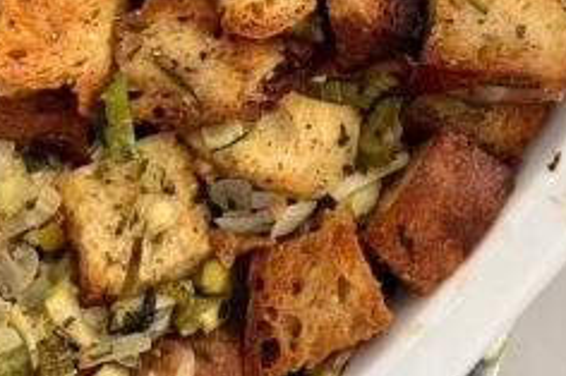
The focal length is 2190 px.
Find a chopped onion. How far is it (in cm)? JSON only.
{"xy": [365, 178], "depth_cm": 49.6}
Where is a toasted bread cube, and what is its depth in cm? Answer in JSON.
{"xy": [308, 302], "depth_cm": 47.7}
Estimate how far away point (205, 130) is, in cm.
48.0
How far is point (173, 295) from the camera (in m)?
0.481
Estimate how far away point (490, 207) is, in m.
0.492
